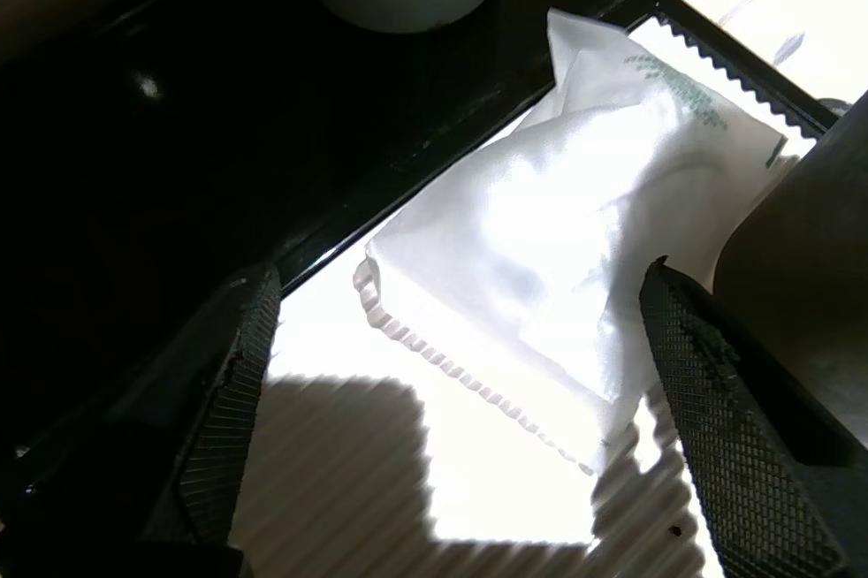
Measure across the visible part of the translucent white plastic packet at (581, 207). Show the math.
Physical size ~ 8.6 cm
Edges: (467, 385), (672, 68)
Apparent size = sqrt((672 - 467)**2 + (385 - 68)**2) = 378 px
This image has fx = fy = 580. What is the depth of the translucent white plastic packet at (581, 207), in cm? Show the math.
Depth = focal length * physical size / apparent size = 580 * 8.6 / 378 = 13.2 cm
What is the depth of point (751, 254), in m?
0.116
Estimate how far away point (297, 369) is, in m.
0.129
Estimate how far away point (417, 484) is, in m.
0.120
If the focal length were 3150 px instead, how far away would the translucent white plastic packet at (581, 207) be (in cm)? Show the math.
Depth = focal length * physical size / apparent size = 3150 * 8.6 / 378 = 71.7 cm
